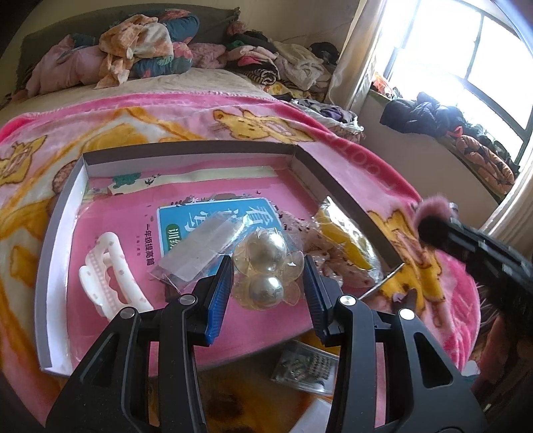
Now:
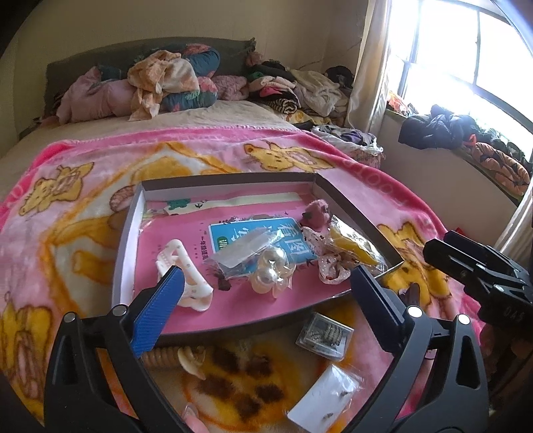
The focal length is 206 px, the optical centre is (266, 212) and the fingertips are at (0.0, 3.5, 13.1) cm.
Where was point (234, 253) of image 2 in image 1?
[189, 255]
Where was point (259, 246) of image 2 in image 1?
[222, 243]
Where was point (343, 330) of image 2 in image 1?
[331, 361]
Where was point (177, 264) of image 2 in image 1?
[108, 270]
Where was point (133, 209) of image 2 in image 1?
[69, 190]
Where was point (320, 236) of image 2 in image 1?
[305, 225]
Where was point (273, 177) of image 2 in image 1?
[243, 147]
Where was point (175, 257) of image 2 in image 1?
[106, 259]
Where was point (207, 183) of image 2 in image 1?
[161, 153]
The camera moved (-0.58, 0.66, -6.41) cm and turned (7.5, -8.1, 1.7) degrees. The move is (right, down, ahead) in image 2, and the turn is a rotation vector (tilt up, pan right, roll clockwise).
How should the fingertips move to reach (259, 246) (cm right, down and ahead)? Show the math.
In image 1: (222, 243)
Lens distortion: small
With the camera's turn undone = (222, 243) rotated by (-7.5, 8.1, -1.7) degrees = (252, 271)
Parallax in y = 271 − 246 = 25 px
Pixels from centre = 271 − 212 = 59 px
Depth = (focal length × move down − pixels from centre × move ahead) / parallax = (206 × 0.66 − 59 × (-6.41)) / 25 = (135.96 − (-378.19)) / 25 = 514.15 / 25 = 20.6 cm
Right of the camera = (x − centre x) × depth / focal length = (259 − 266) × 20.6 / 206 = -0.7 cm
Down from the camera = (y − centre y) × depth / focal length = (246 − 212) × 20.6 / 206 = 3.4 cm
From the fingertips = (right, down, depth) − fingertips = (-0.7, 3.4, 20.6) − (0.0, 3.5, 13.1) = (-0.7, -0.1, 7.5) cm
Between the fingers? no
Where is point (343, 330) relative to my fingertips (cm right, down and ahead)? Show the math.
In image 1: (331, 361)
Lens distortion: too large to triangulate
Estimated depth ≈ 14.8 cm
Right of the camera ≈ 6.8 cm
Down from the camera ≈ 10.4 cm
From the fingertips = (right, down, depth) − fingertips = (6.8, 10.4, 14.8) − (0.0, 3.5, 13.1) = (6.8, 6.9, 1.7) cm
Between the fingers? no
